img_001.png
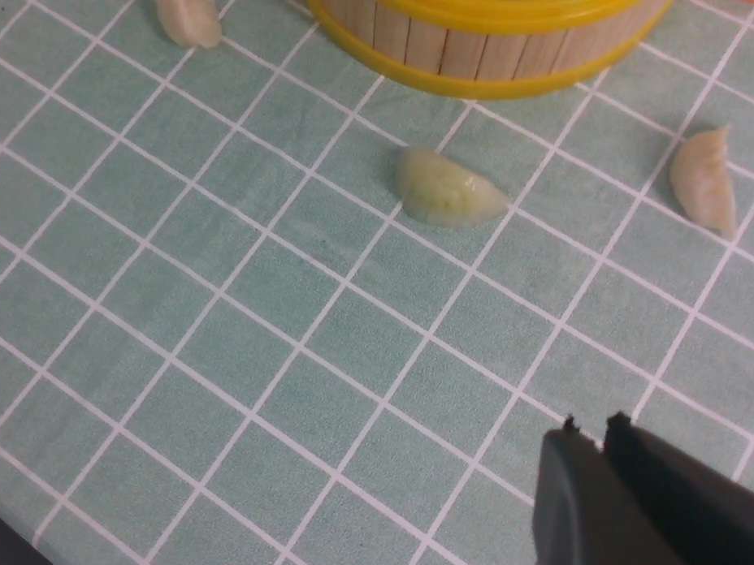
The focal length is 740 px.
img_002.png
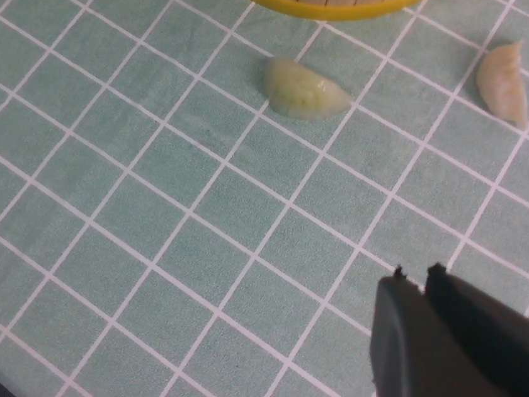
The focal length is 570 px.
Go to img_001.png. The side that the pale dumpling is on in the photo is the right.
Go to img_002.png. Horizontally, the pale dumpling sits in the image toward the right.
